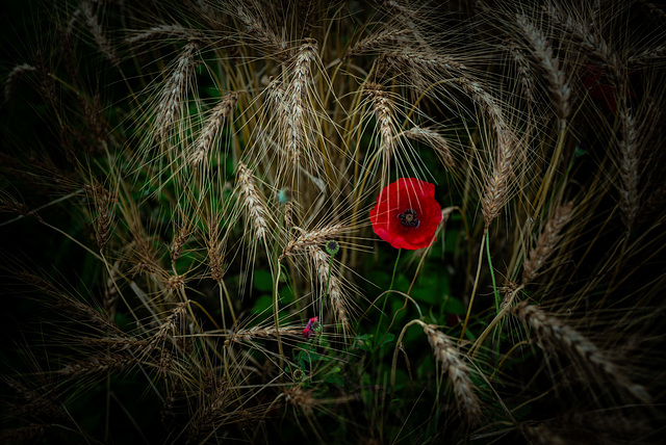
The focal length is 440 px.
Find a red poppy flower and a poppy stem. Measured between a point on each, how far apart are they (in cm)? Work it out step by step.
Red poppy flower: at (407, 213), depth: about 39.0 cm
Poppy stem: at (386, 296), depth: about 35.0 cm
Gap in the image plane: about 7.1 cm
Depth gap = 39.0 - 35.0 = 4.0 cm
Total distance = sqrt(gap in the image plane^2 + depth gap^2) = sqrt(7.1^2 + 4.0^2) = 8.1 cm
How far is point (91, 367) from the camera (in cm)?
30.9
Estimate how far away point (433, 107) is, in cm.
50.6
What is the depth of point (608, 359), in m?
0.245
